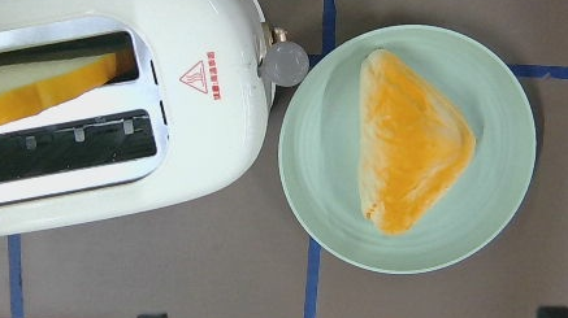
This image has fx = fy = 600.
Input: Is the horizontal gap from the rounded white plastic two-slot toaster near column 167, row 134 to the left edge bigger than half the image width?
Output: No.
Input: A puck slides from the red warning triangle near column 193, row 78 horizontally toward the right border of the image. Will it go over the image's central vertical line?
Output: Yes.
